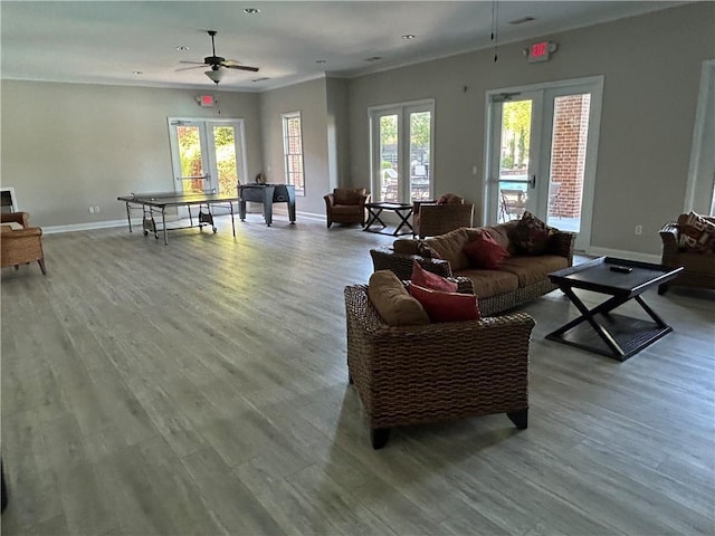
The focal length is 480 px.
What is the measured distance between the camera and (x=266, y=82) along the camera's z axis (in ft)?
32.5

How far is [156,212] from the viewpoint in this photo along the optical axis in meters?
9.97

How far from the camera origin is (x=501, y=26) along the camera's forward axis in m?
5.84

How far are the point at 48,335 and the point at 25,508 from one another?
2.24 m

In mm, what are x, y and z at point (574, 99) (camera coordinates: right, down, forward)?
(2727, -2110, 6051)

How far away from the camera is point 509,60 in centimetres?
657

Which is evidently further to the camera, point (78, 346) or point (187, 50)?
point (187, 50)

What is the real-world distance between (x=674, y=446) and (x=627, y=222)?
4.15 meters

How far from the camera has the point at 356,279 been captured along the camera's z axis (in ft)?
17.3

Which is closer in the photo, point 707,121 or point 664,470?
point 664,470

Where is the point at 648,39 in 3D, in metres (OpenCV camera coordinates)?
(3.19, -2.50, 5.28)

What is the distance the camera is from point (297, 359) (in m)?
3.28

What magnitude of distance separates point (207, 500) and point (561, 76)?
20.2 ft

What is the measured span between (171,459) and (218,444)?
22cm

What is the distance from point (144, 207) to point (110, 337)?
5995 millimetres

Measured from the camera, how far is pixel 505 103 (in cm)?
679

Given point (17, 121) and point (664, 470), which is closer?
point (664, 470)

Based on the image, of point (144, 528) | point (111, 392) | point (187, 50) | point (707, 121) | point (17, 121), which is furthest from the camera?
point (17, 121)

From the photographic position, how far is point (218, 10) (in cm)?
489

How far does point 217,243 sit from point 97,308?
10.4 feet

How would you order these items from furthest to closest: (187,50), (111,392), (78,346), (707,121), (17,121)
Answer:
1. (17,121)
2. (187,50)
3. (707,121)
4. (78,346)
5. (111,392)

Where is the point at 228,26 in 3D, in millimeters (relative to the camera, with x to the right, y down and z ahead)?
(-1469, -2753, 5488)

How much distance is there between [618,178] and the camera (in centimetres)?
573
